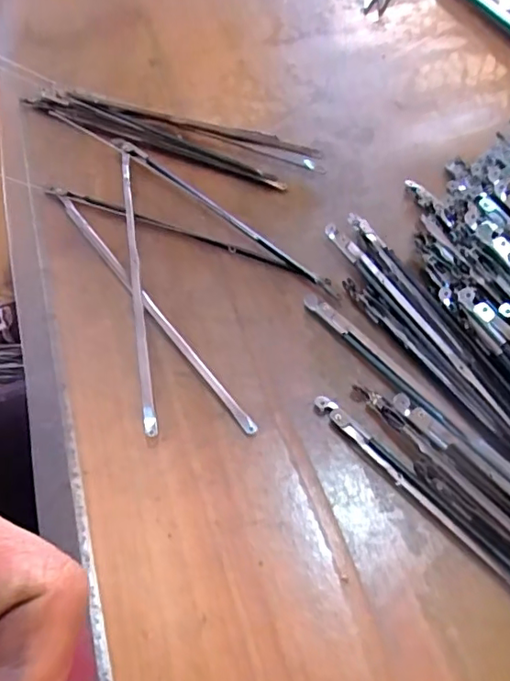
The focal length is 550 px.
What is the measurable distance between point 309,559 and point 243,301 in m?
0.12

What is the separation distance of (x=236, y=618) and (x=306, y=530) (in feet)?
0.13

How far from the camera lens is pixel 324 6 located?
42.1 cm

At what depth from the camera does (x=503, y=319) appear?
21.7cm

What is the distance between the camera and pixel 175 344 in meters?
0.26

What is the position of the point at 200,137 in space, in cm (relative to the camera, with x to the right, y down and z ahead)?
(-3.3, -12.4, 33.3)

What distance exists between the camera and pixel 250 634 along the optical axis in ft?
0.64

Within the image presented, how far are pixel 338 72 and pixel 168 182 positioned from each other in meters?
0.15

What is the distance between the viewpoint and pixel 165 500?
0.22 m

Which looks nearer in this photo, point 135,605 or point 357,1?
point 135,605

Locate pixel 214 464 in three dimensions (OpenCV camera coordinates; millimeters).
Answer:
(-16, 50, 230)

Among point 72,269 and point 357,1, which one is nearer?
point 72,269

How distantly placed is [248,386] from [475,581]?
11.7 cm

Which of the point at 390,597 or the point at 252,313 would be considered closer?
the point at 390,597

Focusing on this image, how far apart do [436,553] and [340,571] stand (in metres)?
0.04

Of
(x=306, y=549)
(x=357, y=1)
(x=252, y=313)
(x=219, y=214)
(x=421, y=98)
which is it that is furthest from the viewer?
(x=357, y=1)

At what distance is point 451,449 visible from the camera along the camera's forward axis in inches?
8.38

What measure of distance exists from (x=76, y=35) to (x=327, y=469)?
0.39 meters

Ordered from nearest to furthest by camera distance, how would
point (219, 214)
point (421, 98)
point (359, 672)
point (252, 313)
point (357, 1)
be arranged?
point (359, 672)
point (252, 313)
point (219, 214)
point (421, 98)
point (357, 1)

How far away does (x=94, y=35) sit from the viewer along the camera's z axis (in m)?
0.42

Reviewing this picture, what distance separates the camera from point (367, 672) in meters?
0.18

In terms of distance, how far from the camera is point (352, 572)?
0.20m

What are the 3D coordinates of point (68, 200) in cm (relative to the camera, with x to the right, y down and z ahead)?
(-10.2, -7.7, 30.9)
